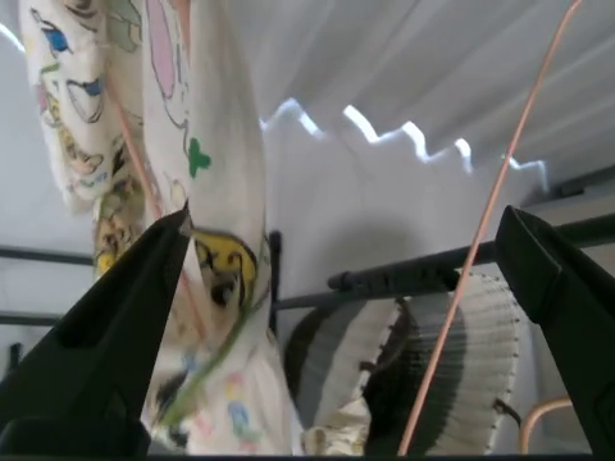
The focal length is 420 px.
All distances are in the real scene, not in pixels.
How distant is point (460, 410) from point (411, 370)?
0.721ft

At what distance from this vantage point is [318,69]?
3.248 feet

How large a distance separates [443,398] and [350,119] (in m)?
0.814

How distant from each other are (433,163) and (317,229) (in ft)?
1.628

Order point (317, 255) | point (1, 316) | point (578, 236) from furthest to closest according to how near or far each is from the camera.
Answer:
point (317, 255)
point (1, 316)
point (578, 236)

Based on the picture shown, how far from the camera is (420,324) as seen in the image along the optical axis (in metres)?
1.095

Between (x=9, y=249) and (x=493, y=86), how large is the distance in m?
1.204

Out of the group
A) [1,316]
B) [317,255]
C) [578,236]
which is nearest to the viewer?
[578,236]

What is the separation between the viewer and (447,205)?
54.27 inches

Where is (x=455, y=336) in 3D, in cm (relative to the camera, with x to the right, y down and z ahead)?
(35.6, 25.4, 100.4)

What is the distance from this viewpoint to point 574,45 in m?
0.868

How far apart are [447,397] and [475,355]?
117 mm

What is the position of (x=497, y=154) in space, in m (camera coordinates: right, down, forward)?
(0.634, -0.256, 1.386)

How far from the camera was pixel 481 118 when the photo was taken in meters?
1.176

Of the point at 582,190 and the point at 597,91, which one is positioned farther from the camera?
the point at 582,190

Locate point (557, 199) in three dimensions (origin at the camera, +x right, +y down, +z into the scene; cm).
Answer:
(88.3, -11.2, 145.8)

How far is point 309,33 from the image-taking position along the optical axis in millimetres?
841

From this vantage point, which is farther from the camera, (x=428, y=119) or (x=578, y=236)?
(x=428, y=119)

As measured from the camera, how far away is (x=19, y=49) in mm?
1002

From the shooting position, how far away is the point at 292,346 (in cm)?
107.0

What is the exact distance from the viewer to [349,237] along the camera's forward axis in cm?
122.5

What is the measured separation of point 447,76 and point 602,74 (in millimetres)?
348
